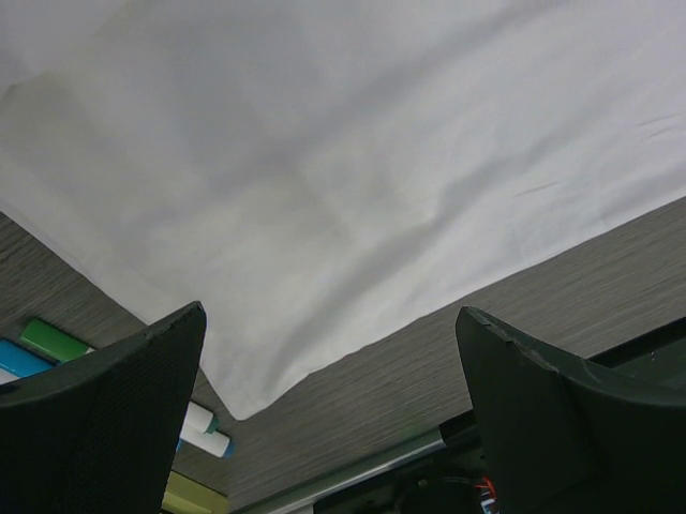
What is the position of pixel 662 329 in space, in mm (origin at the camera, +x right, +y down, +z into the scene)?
(204, 45, 266)

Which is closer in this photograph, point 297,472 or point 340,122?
point 340,122

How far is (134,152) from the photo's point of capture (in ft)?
0.559

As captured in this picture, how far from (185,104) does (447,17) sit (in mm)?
103

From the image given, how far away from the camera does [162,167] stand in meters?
0.175

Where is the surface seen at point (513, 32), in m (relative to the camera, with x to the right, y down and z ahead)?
(0.064, -0.086, 0.157)

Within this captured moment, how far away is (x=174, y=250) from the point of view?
19.8 cm

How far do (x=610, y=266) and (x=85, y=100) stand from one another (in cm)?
26.3

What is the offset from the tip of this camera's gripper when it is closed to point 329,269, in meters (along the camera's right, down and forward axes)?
(-0.004, -0.013, 0.063)

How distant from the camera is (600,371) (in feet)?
0.289

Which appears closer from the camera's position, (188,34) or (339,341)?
(188,34)

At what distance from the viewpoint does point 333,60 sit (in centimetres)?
15.7

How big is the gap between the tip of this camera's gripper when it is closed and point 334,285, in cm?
6.8

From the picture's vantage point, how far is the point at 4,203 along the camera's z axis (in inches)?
6.98

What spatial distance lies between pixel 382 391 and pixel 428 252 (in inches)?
4.39

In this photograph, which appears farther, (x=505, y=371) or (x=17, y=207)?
(x=17, y=207)

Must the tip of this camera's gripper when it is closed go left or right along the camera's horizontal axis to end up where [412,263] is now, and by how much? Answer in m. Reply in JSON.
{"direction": "right", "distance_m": 0.038}

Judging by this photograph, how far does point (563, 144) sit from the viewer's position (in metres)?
0.185

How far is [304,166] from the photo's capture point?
18.1 cm

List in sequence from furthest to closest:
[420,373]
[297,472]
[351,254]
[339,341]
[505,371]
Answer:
[297,472], [420,373], [339,341], [351,254], [505,371]

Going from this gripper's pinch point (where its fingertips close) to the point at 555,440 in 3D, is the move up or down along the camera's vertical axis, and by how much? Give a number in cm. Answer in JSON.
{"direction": "down", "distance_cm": 1.8}

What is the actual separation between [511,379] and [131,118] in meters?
0.162

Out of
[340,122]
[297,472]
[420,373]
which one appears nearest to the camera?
[340,122]

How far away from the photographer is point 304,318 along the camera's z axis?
229mm

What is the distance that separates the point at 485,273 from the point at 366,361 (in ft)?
0.294

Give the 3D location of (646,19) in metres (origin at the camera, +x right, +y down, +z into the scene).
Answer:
(0.115, -0.091, 0.159)

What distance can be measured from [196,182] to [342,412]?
0.182 meters
